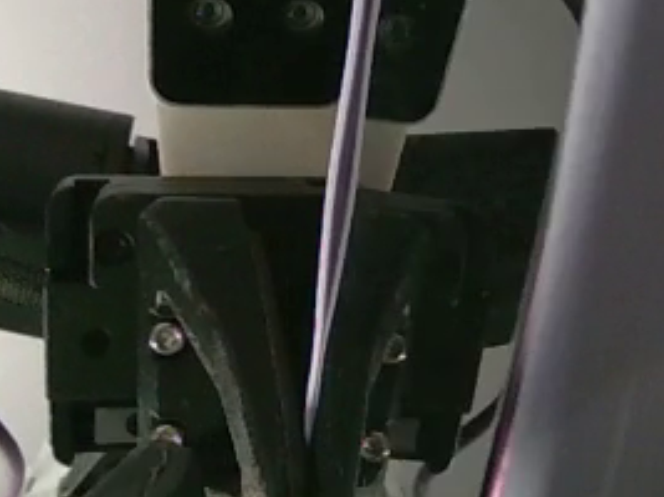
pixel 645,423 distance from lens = 0.061 m
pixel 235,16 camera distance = 0.190 m
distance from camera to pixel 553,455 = 0.062 m
